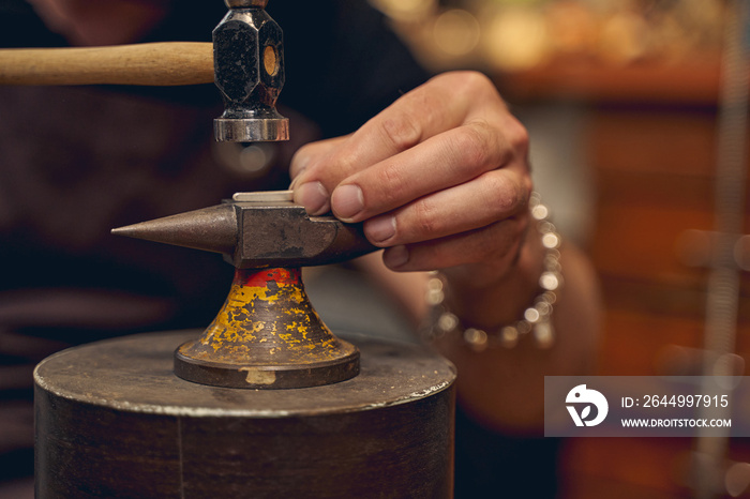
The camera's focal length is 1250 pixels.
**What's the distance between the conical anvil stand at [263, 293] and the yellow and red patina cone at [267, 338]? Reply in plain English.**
Somewhere around 1.9 cm.

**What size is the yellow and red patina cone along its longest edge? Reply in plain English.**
Best guess, 6.4 cm.

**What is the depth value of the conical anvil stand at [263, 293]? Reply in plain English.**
45.8 cm from the camera.

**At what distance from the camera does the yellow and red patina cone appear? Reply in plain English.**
The yellow and red patina cone sits about 44.9 cm away.

